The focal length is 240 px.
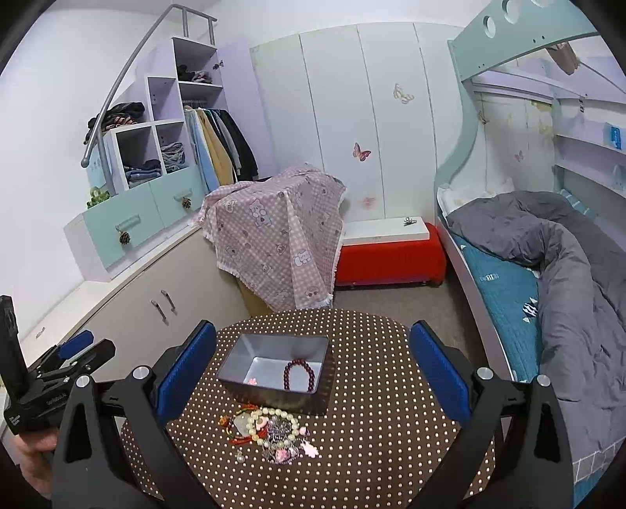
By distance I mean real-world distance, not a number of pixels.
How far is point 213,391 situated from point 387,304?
129.3 cm

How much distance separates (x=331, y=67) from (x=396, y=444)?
1792 mm

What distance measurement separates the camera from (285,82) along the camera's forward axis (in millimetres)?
1345

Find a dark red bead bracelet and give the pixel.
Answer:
[298,374]

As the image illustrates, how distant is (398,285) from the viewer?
62.38 inches

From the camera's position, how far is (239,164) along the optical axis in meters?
1.420

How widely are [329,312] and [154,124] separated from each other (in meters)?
1.170

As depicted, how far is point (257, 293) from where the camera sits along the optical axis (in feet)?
4.155

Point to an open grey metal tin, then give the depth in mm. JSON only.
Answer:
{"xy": [235, 376], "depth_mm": 319}

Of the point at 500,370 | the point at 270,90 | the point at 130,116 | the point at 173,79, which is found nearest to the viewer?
the point at 500,370

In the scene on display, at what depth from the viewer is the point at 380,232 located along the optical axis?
4.902 feet

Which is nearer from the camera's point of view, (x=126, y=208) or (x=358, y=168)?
(x=126, y=208)

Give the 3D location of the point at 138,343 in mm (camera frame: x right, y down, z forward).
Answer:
(-649, 329, 685)

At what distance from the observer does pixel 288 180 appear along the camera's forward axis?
48.94 inches

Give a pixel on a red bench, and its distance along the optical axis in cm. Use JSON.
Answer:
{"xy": [391, 259], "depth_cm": 143.3}

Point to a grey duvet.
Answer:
[567,255]

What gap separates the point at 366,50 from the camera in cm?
112.6

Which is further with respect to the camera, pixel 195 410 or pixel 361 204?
pixel 361 204

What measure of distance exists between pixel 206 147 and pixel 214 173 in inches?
6.41

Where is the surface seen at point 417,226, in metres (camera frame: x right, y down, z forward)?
(0.673, -0.183, 1.440)

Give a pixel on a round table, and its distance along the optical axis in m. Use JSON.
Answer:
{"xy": [372, 450], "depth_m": 0.210}

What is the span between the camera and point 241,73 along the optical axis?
1.291 meters
